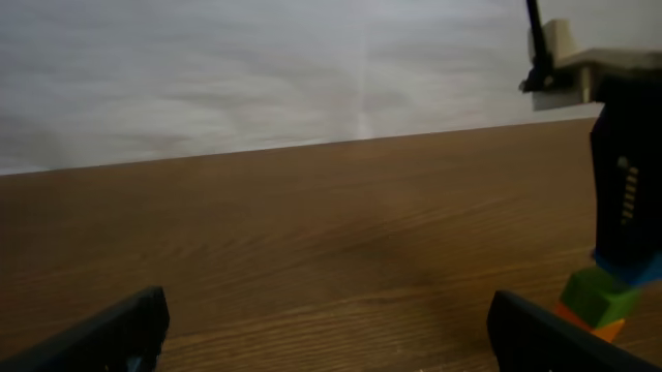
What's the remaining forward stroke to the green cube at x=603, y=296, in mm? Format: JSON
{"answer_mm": 96}
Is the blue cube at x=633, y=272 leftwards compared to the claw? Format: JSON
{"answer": false}
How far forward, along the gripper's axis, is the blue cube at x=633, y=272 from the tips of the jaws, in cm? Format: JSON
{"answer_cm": 8.2}
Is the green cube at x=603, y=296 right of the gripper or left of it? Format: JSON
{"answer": "right"}
